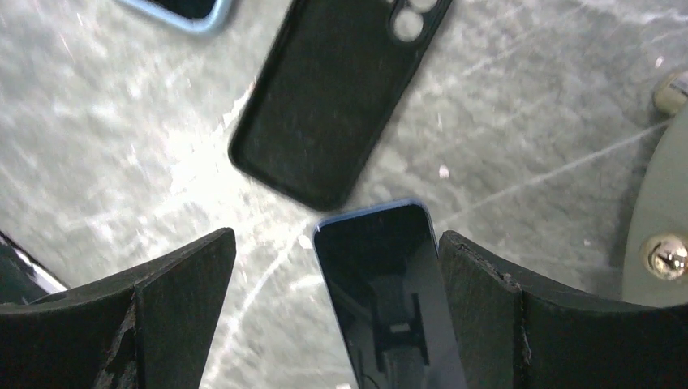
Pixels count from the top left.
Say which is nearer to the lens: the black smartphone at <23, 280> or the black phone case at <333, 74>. black phone case
